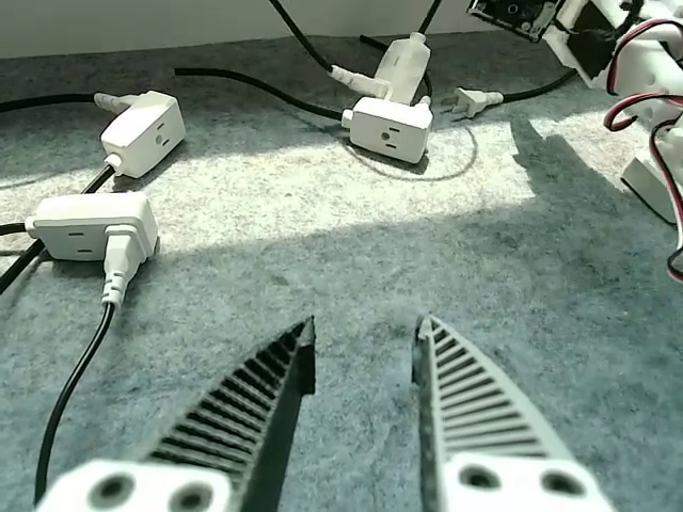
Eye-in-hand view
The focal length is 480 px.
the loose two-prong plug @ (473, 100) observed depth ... 35.6 cm
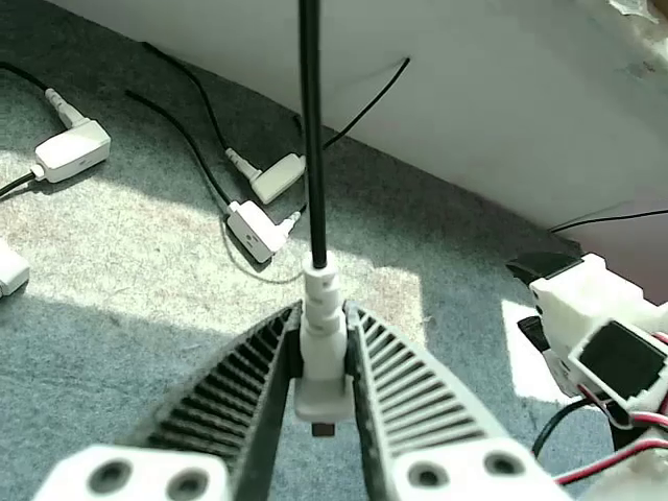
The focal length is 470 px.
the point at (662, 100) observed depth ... 46.5 cm
